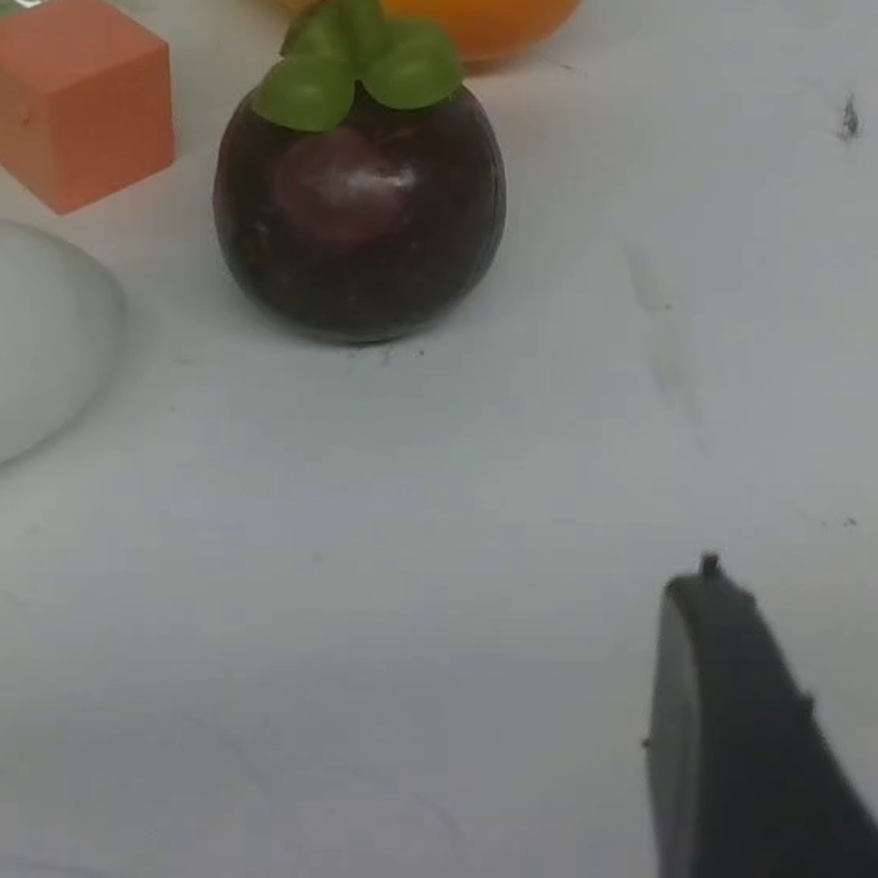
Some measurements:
In the real world, how wide is the mangosteen? Roughly is fine.
63 millimetres.

